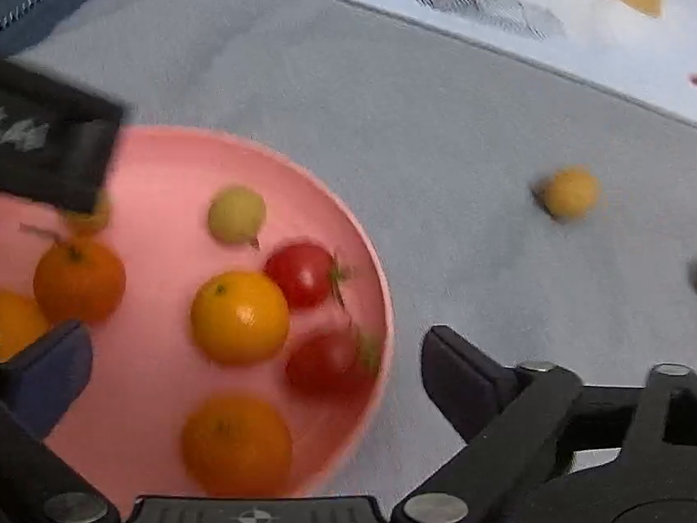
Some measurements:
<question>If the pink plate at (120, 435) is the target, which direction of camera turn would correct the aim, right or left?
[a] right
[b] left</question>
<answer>b</answer>
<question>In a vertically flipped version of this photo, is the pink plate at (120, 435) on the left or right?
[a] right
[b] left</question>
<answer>b</answer>
